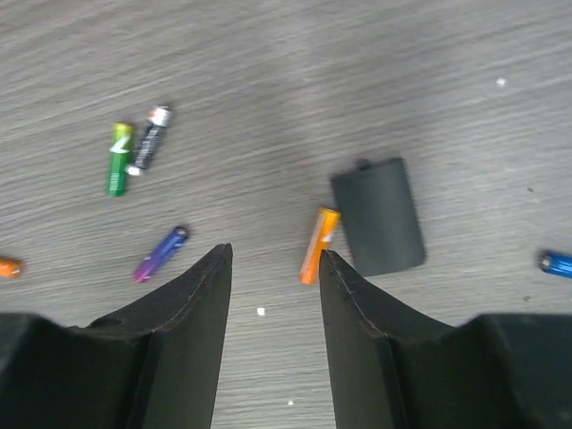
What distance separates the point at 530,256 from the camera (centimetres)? 18.6 cm
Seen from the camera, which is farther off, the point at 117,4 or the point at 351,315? the point at 117,4
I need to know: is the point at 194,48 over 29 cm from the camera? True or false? false
